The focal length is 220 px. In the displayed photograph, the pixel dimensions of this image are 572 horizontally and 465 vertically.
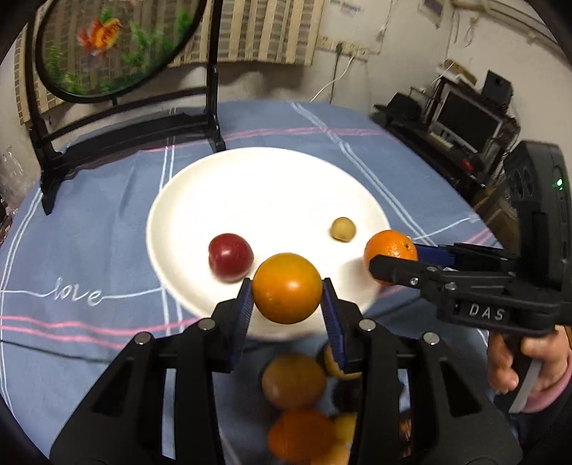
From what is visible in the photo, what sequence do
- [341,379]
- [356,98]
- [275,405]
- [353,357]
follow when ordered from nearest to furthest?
[353,357] → [275,405] → [341,379] → [356,98]

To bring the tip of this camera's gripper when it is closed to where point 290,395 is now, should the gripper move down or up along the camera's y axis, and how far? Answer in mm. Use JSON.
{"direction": "down", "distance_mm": 77}

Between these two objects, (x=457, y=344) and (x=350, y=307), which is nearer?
(x=350, y=307)

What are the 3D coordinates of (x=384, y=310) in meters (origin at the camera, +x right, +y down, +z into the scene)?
(0.097, 0.082, 0.191)

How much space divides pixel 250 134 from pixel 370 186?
232 mm

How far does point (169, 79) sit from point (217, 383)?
1038 millimetres

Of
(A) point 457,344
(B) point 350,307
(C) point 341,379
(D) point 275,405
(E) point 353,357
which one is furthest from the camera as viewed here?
(A) point 457,344

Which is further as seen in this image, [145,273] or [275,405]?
[145,273]

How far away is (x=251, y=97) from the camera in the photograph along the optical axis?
906mm

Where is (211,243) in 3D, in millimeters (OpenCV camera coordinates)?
(-60, 13, 170)

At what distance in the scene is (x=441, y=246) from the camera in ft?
0.506

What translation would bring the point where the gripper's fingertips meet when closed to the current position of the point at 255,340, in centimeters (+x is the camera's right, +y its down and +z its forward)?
(-2.4, 5.7, 2.9)

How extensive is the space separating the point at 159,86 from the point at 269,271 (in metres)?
1.011

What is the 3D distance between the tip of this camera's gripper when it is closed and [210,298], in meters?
0.074

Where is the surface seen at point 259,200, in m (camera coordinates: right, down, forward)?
(-0.032, -0.032, 0.266)

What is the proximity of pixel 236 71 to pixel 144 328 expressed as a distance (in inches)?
40.03

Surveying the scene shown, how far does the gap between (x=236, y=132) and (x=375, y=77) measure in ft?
3.675

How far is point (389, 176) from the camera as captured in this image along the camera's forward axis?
347 millimetres

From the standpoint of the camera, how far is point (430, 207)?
1.010 feet

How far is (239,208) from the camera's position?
0.252m

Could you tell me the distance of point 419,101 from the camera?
104.0 centimetres

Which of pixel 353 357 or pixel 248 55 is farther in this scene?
pixel 248 55

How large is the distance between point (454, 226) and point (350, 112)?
16.99 inches

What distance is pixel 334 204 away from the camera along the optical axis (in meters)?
0.279

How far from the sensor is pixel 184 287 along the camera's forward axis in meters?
0.158

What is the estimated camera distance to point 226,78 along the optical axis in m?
0.793

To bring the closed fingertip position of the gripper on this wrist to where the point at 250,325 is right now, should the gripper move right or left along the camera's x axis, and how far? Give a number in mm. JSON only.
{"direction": "left", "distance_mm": 25}
